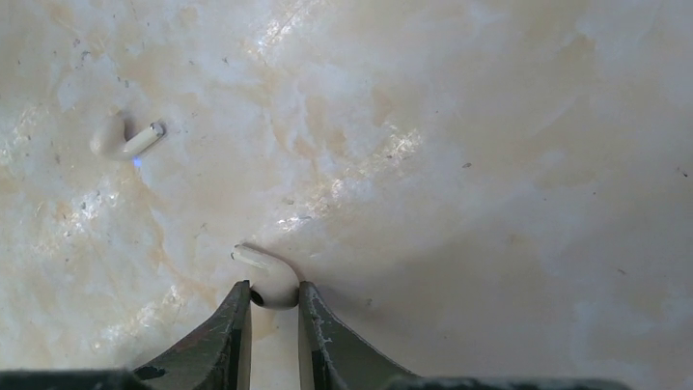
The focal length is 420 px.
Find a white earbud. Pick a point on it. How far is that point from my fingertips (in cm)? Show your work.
Where the fingertips would meet: pixel (277, 292), depth ≈ 14.9 cm
White earbud: pixel (275, 282), depth ≈ 15.3 cm
Forward = object depth − fingertip depth = 15.3 − 14.9 = 0.4 cm
Right of the fingertips ≈ -0.1 cm
Down from the fingertips ≈ -0.3 cm
Straight-line distance = √(forward² + right² + down²) = √(0.4² + (-0.1)² + (-0.3)²) = 0.5 cm
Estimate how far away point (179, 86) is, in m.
0.164
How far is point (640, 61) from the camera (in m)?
0.104
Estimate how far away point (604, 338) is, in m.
0.116
